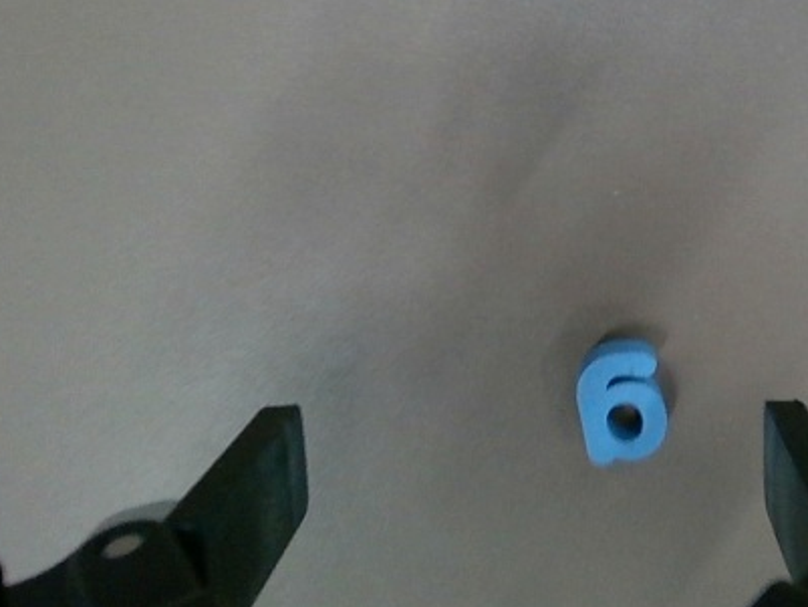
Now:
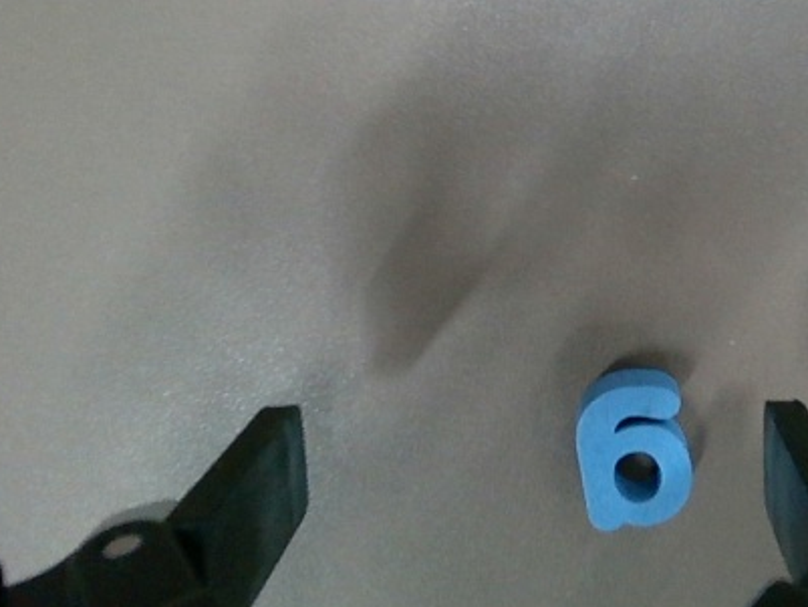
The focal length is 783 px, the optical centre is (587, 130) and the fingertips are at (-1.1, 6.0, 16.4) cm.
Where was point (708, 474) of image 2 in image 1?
[679, 419]
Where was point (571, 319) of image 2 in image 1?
[569, 300]
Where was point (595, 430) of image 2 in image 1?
[591, 388]
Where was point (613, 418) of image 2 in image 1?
[605, 378]
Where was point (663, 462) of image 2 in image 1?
[645, 411]
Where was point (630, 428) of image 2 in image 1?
[618, 385]
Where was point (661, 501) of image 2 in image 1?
[644, 440]
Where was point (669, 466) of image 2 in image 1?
[650, 414]
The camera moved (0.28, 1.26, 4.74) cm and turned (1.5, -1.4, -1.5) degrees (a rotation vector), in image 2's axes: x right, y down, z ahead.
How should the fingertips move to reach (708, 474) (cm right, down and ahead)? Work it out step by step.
Match in image 1: (679, 419)
Lens distortion: small
Corrected for the turn = (679, 419) rotated by (-1.5, 1.4, 1.5) degrees = (692, 446)
Shift in y = 446 − 474 = -28 px
Pixels from centre = 446 − 130 = 316 px
Depth = (focal length × move down − pixels from centre × move ahead) / shift = (783 × 1.26 − 316 × 4.74) / (-28) = (986.58 − 1497.84) / (-28) = -511.26 / (-28) = 18.3 cm
Right of the camera = (x − centre x) × depth / focal length = (708 − 587) × 18.3 / 783 = 2.8 cm
Down from the camera = (y − centre y) × depth / focal length = (474 − 130) × 18.3 / 783 = 8.0 cm
From the fingertips = (right, down, depth) − fingertips = (2.8, 8.0, 18.3) − (-1.1, 6.0, 16.4) = (3.9, 2.0, 1.9) cm
Between the fingers? no
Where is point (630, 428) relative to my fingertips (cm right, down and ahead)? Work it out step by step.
Match in image 1: (618, 385)
Lens distortion: small
Corrected for the turn = (618, 385) rotated by (-1.5, 1.4, 1.5) degrees = (631, 409)
Shift in y = 409 − 428 = -19 px
Pixels from centre = 409 − 130 = 279 px
Depth = (focal length × move down − pixels from centre × move ahead) / shift = (783 × 1.26 − 279 × 4.74) / (-19) = (986.58 − 1322.46) / (-19) = -335.88 / (-19) = 17.7 cm
Right of the camera = (x − centre x) × depth / focal length = (630 − 587) × 17.7 / 783 = 1.0 cm
Down from the camera = (y − centre y) × depth / focal length = (428 − 130) × 17.7 / 783 = 6.7 cm
From the fingertips = (right, down, depth) − fingertips = (1.0, 6.7, 17.7) − (-1.1, 6.0, 16.4) = (2.1, 0.7, 1.3) cm
Between the fingers? maybe
